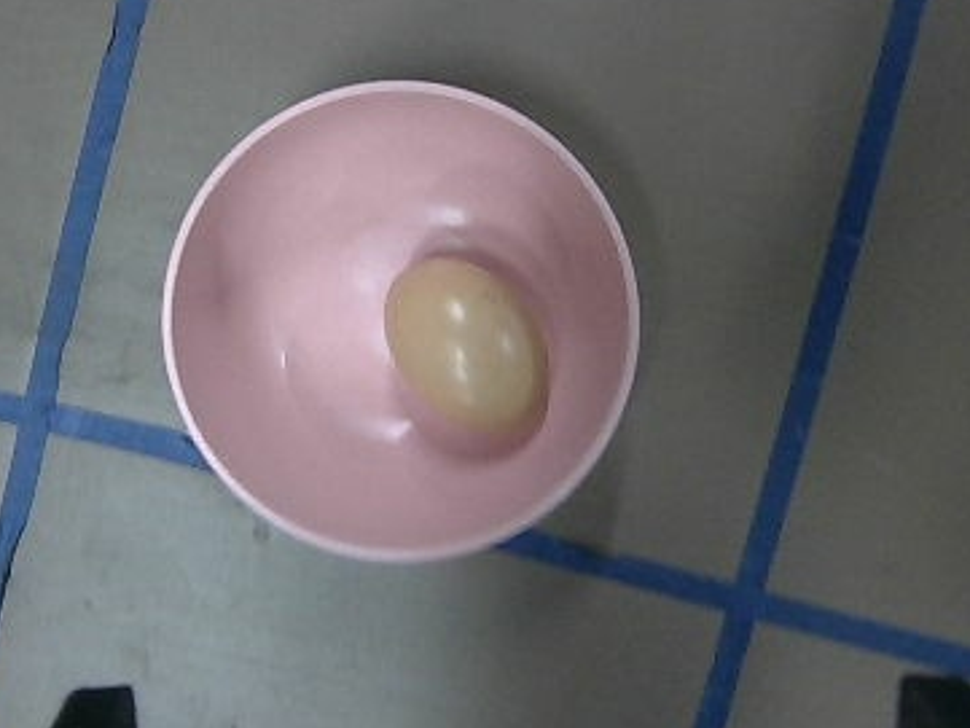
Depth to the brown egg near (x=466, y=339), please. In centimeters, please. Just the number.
36.8

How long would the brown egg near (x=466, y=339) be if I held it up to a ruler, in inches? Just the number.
2.3

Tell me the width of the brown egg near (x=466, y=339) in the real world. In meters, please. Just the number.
0.041

